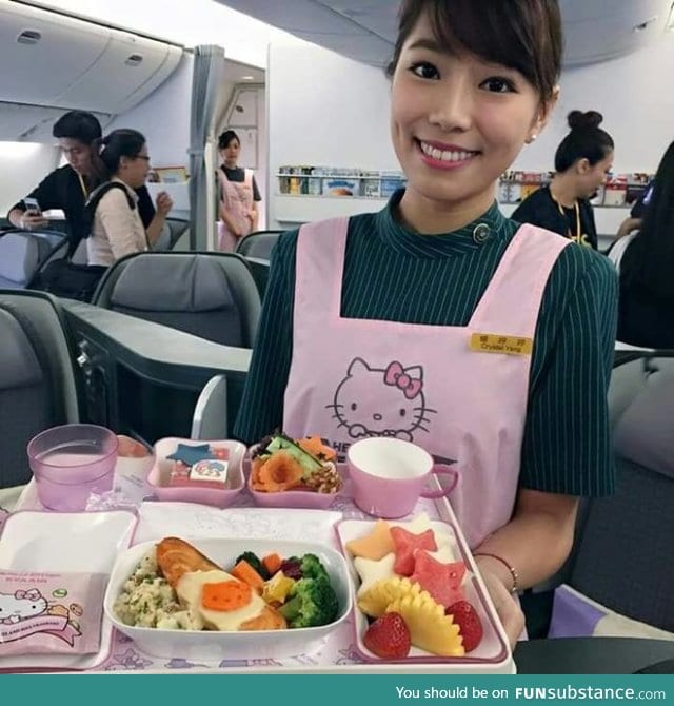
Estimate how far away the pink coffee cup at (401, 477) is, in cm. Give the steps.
Endpoints: (347, 477), (458, 477)
Actual size ≈ 11.8 cm
Apparent size = 458 − 347 = 111 px
Focal length ≈ 740 px
Distance from the camera = focal length × actual size / apparent size = 740 × 11.8 / 111 = 78.7 cm
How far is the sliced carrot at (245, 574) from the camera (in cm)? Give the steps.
Endpoints: (234, 564), (263, 587)
Actual size ≈ 3.2 cm
Apparent size = √((263 − 234)² + (587 − 564)²) = 37 px
Distance from the camera = focal length × actual size / apparent size = 740 × 3.2 / 37 = 64.0 cm
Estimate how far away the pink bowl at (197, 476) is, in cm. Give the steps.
Endpoints: (148, 476), (245, 476)
Actual size ≈ 10.6 cm
Apparent size = 245 − 148 = 97 px
Distance from the camera = focal length × actual size / apparent size = 740 × 10.6 / 97 = 80.9 cm
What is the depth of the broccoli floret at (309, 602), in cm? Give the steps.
Endpoints: (280, 608), (338, 607)
Actual size ≈ 4.7 cm
Apparent size = √((338 − 280)² + (608 − 607)²) = 58 px
Distance from the camera = focal length × actual size / apparent size = 740 × 4.7 / 58 = 60.0 cm
